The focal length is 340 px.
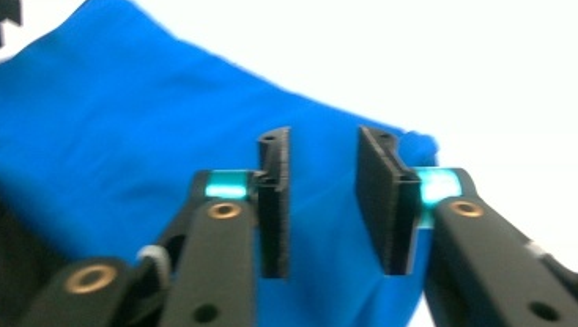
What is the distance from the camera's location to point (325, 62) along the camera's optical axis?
26.7cm

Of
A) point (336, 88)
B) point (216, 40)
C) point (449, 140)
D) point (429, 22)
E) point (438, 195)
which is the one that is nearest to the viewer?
point (438, 195)

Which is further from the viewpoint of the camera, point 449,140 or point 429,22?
point 429,22

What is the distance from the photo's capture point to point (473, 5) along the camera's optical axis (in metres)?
0.338

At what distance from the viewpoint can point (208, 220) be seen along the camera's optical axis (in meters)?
0.069

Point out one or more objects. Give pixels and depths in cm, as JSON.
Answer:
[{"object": "blue cloth", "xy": [137, 104], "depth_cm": 26.4}]

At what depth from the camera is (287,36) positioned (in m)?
0.288

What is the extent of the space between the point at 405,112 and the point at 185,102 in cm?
16.2

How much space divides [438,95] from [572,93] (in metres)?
0.103

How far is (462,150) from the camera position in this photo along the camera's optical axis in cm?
21.2

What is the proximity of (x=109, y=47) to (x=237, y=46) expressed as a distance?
0.105m

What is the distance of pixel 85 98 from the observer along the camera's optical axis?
26.0 centimetres

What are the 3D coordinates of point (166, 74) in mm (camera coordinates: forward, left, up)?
(272, 98, 71)

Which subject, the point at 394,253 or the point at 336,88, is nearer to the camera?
the point at 394,253

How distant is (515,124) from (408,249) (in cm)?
19.1

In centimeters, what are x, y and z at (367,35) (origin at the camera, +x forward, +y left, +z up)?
(29.4, -6.8, 11.1)

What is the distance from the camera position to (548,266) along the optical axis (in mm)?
63

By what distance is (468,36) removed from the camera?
29.9 centimetres
